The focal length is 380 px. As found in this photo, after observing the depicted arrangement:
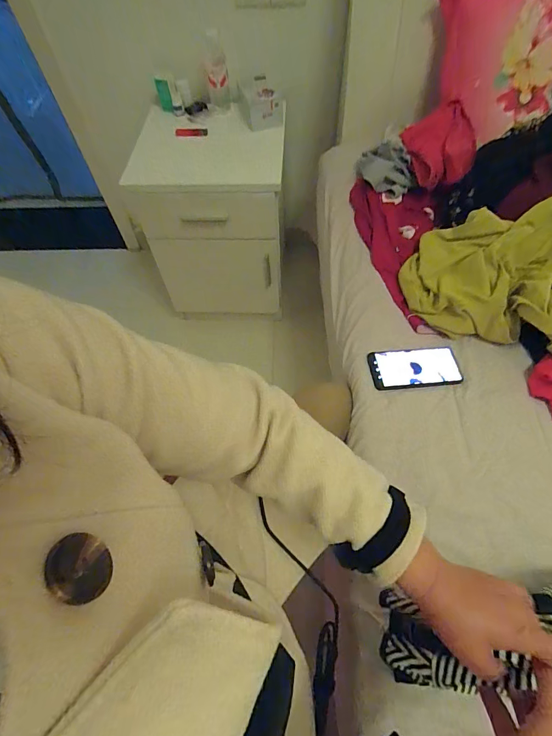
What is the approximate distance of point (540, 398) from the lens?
660 mm

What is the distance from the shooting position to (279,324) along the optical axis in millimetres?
1345

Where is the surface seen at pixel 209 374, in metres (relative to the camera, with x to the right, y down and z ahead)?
(-0.052, 0.005, 0.298)

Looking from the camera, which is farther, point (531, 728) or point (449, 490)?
point (449, 490)

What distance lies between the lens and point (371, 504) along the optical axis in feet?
1.098

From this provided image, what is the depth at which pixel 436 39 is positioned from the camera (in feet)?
2.832

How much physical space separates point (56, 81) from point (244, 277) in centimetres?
79.9

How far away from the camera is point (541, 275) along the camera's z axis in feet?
2.229

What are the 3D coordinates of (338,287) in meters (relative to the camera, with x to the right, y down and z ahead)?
(0.136, -0.174, 0.827)

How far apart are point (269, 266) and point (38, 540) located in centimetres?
103.3

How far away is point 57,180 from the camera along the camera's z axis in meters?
1.696

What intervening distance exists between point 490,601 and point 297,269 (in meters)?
1.095

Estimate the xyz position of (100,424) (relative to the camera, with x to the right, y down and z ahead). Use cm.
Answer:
(-9.2, 3.0, 20.0)

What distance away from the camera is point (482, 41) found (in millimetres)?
775

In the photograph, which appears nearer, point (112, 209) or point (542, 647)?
point (542, 647)

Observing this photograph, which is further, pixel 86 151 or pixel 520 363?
pixel 86 151

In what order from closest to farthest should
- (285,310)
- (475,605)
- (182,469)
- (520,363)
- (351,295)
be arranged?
(182,469) → (475,605) → (520,363) → (351,295) → (285,310)

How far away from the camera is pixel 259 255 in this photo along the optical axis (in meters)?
1.069

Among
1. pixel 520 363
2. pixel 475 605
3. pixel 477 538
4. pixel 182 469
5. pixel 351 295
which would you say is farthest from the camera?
pixel 351 295

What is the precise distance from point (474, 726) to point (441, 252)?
71.9 centimetres

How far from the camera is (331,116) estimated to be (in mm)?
1233

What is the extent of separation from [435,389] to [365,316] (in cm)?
18.9

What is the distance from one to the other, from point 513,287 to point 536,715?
1.987ft
